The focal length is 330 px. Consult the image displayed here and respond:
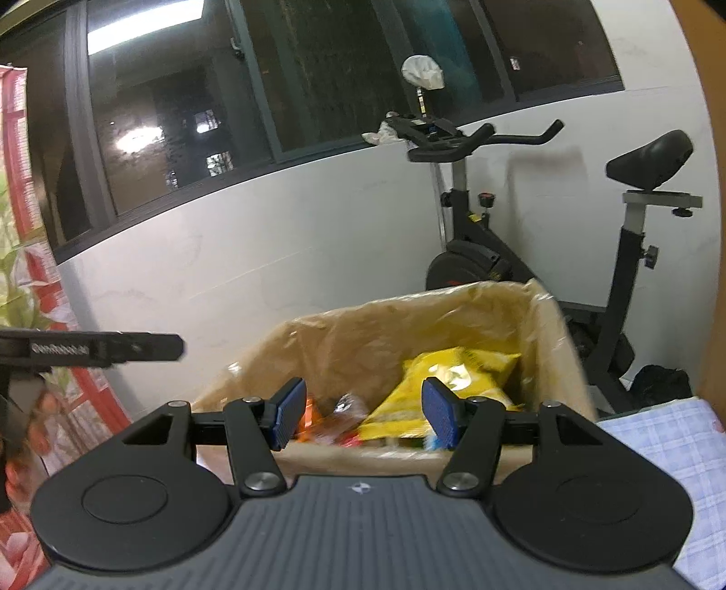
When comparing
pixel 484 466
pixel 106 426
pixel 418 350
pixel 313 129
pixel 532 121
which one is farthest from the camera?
pixel 313 129

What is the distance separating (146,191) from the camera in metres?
1.118

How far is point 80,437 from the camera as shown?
63.4 centimetres

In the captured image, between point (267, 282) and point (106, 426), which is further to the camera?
point (267, 282)

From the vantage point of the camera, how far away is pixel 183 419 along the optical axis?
0.253 ft

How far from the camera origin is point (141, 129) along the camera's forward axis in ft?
3.504

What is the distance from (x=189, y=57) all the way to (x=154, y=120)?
1.132 feet

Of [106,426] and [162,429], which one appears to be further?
[106,426]

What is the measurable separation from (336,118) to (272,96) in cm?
31.8

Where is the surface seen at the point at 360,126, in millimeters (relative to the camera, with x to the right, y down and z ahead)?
(0, -822, 1476)

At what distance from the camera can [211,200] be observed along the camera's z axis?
1.097 meters

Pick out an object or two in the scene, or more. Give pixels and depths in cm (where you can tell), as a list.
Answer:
- exercise bike [505,248]: 92.7 cm
- checked cloth [658,445]
- box [363,336]: 39.5 cm
- yellow bag [408,402]

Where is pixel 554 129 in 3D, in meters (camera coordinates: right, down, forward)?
(0.631, -0.555, 0.884)

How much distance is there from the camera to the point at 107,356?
6.16 inches

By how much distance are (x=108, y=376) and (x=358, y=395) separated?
1.042 m

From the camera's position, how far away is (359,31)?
1.391 metres

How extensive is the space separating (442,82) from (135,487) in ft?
5.758

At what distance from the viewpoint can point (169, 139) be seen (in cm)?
113.2
